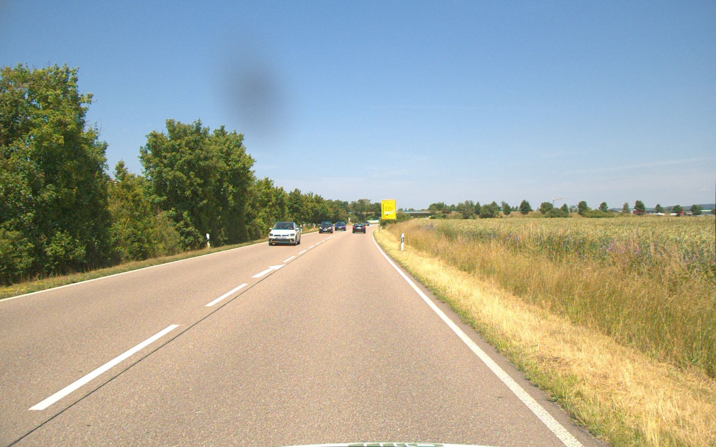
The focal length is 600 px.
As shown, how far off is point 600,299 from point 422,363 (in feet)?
16.5

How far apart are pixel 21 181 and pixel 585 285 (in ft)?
48.1

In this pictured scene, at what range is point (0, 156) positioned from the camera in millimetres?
16670

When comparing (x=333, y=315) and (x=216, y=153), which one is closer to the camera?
(x=333, y=315)

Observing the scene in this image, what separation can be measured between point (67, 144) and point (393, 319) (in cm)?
1340

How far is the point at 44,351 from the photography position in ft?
23.1

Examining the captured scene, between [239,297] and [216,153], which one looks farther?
[216,153]

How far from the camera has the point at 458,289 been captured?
43.6ft

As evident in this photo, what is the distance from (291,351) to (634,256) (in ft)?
31.1

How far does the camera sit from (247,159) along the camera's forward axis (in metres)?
41.7

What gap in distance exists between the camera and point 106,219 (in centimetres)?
2259

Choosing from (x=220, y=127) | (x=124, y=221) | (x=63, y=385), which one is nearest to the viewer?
(x=63, y=385)

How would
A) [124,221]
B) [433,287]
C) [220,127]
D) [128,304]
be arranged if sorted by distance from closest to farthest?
[128,304]
[433,287]
[124,221]
[220,127]

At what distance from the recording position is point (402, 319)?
31.4 feet

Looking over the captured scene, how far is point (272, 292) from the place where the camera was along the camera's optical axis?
1306 cm

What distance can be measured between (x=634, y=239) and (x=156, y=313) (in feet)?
33.6

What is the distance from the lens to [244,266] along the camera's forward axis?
20.3 m

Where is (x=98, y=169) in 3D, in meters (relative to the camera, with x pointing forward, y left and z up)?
(20.87, 9.21, 1.66)

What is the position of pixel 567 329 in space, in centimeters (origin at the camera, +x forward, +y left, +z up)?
(942, -318, -163)

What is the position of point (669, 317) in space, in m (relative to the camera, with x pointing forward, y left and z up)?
(8.22, -4.17, -1.28)

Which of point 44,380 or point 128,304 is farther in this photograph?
point 128,304

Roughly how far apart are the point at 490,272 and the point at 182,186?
1943cm

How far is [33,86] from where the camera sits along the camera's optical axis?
16794 mm
